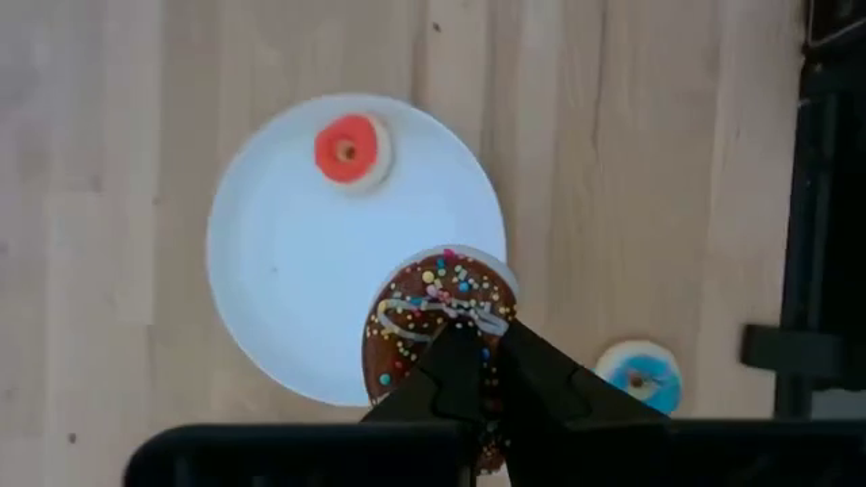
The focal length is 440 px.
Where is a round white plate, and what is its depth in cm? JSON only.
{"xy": [307, 242], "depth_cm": 29.9}
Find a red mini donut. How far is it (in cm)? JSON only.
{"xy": [353, 142], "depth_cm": 27.3}
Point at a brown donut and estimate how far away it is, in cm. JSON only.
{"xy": [447, 288], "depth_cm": 10.0}
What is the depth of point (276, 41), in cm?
30.2
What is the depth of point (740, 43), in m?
0.263
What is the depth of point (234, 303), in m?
0.303
